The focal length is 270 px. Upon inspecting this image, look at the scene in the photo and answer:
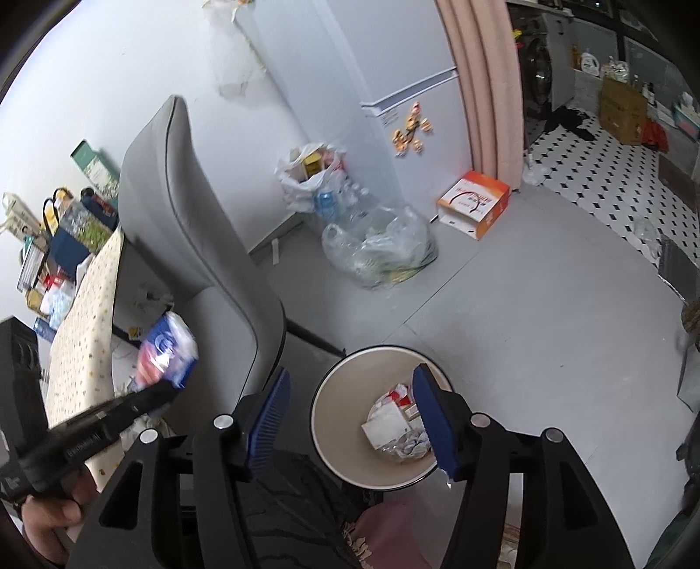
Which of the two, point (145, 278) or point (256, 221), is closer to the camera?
point (145, 278)

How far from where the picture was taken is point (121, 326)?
0.883m

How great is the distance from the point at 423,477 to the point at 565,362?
648 millimetres

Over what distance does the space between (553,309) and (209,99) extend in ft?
4.830

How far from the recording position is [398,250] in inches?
32.41

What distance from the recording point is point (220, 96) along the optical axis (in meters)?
0.735

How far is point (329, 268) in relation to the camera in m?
1.133

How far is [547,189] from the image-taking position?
3.044ft

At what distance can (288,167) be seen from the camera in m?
0.990

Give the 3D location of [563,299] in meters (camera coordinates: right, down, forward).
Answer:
(0.729, -0.002, 0.709)

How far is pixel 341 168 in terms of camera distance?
0.981m

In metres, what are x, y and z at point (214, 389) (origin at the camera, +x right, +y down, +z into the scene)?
(-0.285, 0.188, 0.491)

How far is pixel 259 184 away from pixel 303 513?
121.8 cm

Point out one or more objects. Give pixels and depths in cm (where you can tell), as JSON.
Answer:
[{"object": "bin", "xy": [333, 420], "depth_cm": 46.9}, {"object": "white fridge", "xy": [416, 70]}, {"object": "dotted cloth", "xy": [83, 333]}, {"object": "grey chair", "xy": [188, 228], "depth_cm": 31.6}]

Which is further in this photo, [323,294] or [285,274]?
[285,274]

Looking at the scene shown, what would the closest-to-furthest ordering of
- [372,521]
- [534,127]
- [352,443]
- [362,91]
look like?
[372,521], [352,443], [362,91], [534,127]

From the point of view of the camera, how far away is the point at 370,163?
0.850m

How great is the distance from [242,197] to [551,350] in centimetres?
135.6
